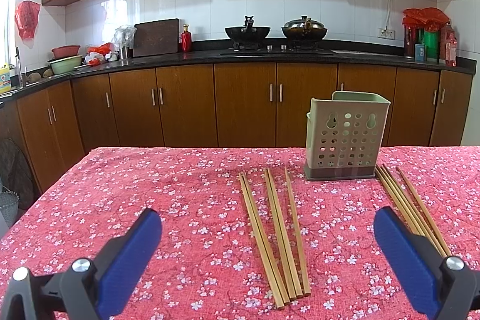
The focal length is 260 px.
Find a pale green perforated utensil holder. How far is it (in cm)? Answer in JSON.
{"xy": [347, 136], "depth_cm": 37.9}
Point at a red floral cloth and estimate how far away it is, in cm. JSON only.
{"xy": [196, 285], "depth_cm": 21.4}
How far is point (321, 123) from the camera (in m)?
0.37
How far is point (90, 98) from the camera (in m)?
1.41
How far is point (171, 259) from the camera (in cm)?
24.3
